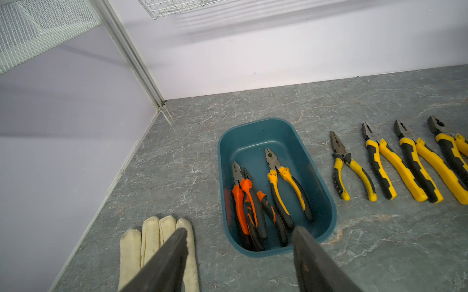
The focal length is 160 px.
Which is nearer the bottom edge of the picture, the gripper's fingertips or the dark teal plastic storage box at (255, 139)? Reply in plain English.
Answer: The gripper's fingertips are closer to the bottom edge than the dark teal plastic storage box at (255, 139).
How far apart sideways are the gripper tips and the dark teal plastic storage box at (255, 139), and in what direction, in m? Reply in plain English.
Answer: The left/right displacement of the dark teal plastic storage box at (255, 139) relative to the tool tip is 0.048 m right.
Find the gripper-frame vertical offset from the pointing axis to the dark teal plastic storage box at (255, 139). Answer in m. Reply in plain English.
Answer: The up/down move of the end effector in its own frame that lines it up with the dark teal plastic storage box at (255, 139) is 0.086 m down.
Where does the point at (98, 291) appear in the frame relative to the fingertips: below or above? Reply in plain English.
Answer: In the frame, the point at (98, 291) is below the fingertips.
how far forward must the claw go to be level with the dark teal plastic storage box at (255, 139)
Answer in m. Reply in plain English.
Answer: Along where the gripper points, the separation between its tips and the dark teal plastic storage box at (255, 139) is 0.304 m.
